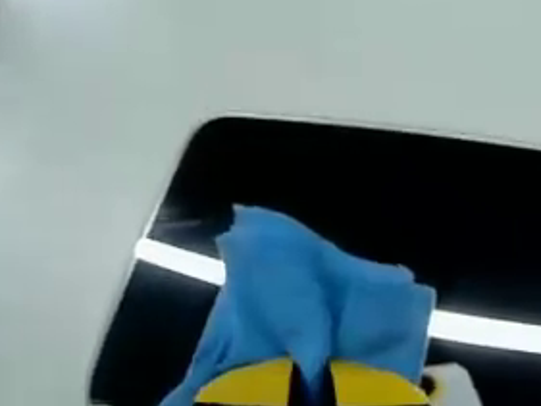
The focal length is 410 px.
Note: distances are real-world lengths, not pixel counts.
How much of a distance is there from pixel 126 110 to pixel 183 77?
4.2 centimetres

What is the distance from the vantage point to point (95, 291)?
185 mm

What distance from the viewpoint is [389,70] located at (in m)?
0.18

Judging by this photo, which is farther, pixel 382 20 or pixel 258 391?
pixel 382 20

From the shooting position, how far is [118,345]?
164 mm

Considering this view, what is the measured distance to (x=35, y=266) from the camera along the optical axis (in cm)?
20.8

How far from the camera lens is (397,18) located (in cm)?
19.9

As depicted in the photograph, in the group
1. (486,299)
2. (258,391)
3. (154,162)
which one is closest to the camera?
(258,391)

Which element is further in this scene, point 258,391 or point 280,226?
point 280,226

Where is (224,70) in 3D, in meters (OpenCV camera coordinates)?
(-0.027, -0.076, 0.224)

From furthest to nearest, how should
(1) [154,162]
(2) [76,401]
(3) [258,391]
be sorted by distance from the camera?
(1) [154,162]
(2) [76,401]
(3) [258,391]

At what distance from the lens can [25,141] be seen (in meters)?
0.27

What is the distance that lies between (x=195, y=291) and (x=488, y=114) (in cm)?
14.7

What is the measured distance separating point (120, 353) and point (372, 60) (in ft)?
0.60

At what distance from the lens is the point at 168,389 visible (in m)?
0.15

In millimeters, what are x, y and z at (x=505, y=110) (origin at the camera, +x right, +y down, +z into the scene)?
(103, -40, 154)

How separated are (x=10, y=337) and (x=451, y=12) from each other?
31.1 centimetres

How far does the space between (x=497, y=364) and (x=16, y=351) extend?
23.3 centimetres

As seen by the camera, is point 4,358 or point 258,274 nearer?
point 258,274

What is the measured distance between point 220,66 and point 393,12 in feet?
0.34

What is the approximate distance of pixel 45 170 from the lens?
244mm

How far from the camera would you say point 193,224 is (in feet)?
0.58

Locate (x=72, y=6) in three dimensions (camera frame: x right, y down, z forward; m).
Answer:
(-0.220, -0.210, 0.367)
